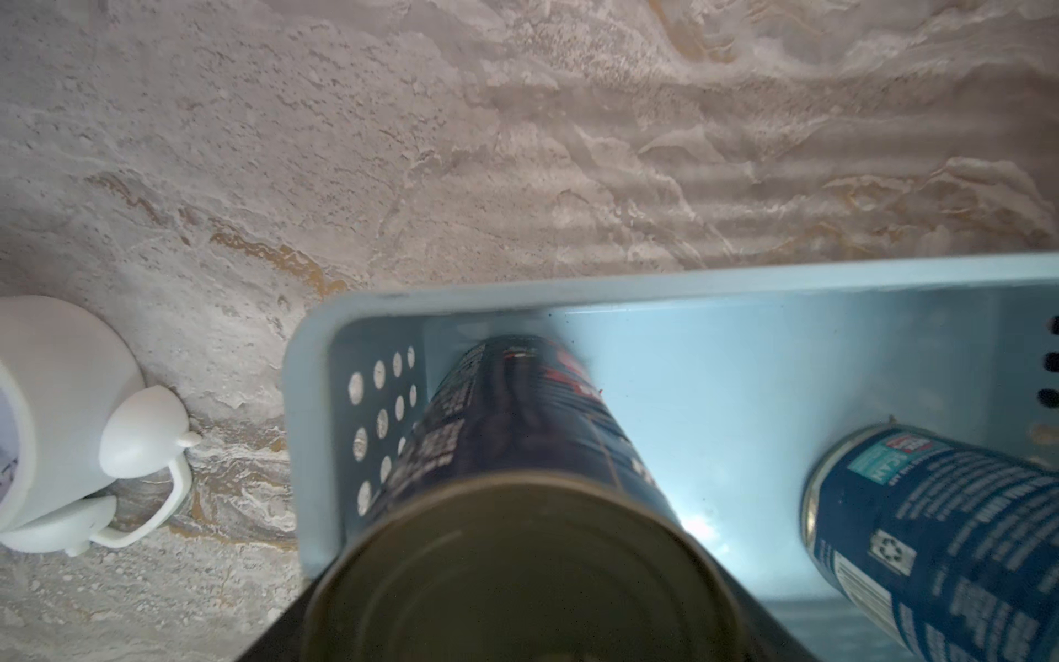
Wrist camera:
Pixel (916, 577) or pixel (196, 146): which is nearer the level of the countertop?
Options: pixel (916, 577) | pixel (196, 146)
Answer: pixel (196, 146)
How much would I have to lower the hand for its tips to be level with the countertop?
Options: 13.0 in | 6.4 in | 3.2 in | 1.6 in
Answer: 3.2 in
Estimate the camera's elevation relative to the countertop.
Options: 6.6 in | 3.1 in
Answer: 6.6 in
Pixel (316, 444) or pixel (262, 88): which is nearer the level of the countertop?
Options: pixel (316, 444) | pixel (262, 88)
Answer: pixel (262, 88)
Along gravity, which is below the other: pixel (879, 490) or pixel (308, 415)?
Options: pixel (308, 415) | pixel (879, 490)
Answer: pixel (879, 490)
